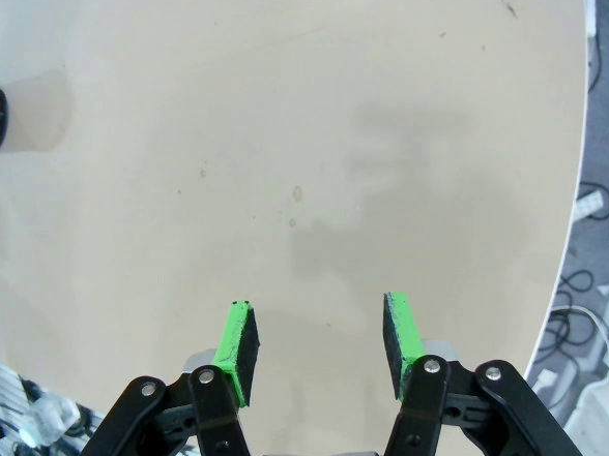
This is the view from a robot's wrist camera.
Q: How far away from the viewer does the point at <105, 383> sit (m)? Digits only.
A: 0.356
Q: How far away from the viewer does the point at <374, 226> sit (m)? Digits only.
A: 0.282
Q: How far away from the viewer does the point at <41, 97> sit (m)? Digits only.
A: 0.299
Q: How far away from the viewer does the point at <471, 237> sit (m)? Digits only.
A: 0.273
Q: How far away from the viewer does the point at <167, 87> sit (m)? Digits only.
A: 0.281
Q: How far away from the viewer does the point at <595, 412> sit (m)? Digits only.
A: 0.964
